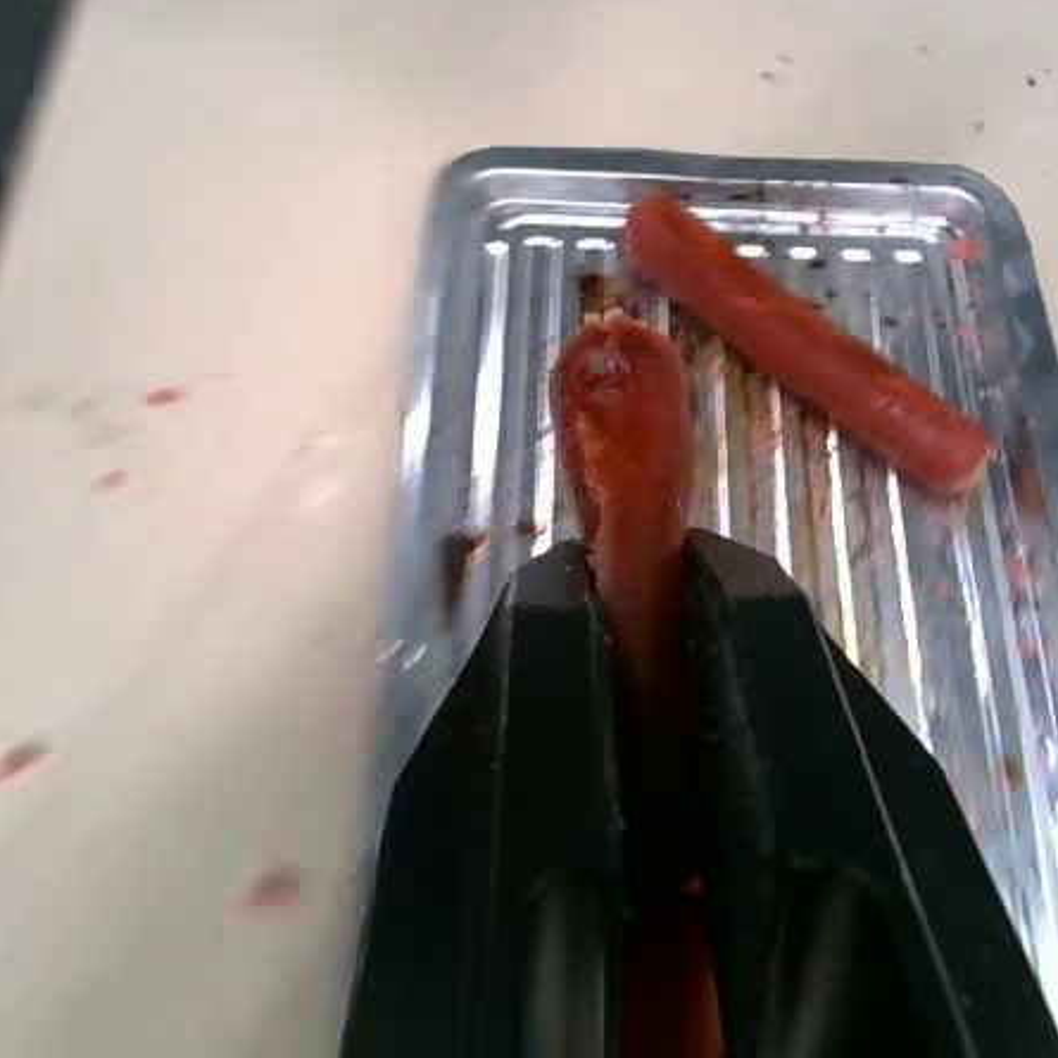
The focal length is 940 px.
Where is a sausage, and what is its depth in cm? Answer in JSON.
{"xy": [933, 445], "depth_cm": 18.5}
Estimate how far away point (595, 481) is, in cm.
8.7
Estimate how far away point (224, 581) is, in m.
0.181
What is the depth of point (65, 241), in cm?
21.4
